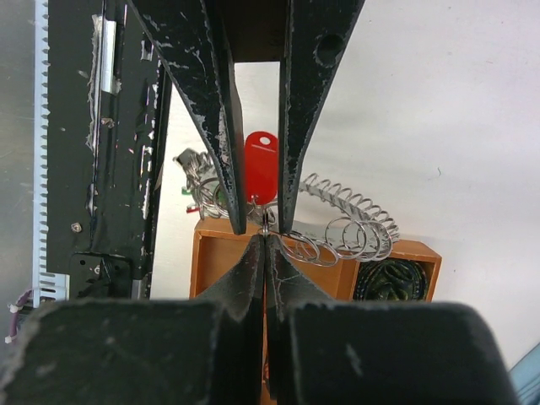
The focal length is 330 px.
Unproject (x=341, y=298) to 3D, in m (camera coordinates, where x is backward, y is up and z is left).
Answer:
(-0.378, -0.109, -0.082)

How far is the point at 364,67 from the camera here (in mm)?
344

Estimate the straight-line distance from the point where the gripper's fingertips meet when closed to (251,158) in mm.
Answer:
54

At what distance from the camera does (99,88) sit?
13.43 inches

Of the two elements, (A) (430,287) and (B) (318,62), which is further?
(A) (430,287)

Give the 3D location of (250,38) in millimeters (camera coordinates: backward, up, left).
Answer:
(-123, 62, 7)

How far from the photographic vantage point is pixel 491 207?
0.381 m

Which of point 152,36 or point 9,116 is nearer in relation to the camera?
point 152,36

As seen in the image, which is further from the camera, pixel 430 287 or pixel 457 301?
pixel 457 301

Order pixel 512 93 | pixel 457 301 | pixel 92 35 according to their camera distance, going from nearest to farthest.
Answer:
pixel 92 35
pixel 512 93
pixel 457 301

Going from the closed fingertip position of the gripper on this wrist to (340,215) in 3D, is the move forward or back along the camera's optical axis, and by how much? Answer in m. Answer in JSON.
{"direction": "forward", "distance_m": 0.231}

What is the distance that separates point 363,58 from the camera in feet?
1.121

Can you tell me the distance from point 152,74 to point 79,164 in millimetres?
126

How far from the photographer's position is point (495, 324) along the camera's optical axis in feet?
1.363

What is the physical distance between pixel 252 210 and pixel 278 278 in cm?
8.5

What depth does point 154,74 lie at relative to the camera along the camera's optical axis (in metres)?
0.341

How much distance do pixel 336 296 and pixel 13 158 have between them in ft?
1.302

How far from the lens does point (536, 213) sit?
15.06 inches

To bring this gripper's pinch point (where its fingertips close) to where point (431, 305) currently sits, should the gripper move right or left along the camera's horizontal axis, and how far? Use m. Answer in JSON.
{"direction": "right", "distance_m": 0.019}

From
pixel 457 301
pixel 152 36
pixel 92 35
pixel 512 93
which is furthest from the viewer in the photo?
pixel 457 301

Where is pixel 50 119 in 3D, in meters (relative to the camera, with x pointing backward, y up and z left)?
(-0.346, 0.089, 0.233)

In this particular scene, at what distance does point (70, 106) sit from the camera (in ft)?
1.127

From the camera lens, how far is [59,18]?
32.5cm

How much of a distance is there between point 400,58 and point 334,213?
0.178m

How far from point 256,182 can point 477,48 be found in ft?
1.037

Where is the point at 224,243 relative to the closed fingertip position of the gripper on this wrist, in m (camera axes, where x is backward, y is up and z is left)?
(-0.232, -0.029, 0.051)

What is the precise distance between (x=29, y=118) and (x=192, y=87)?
13.52 inches
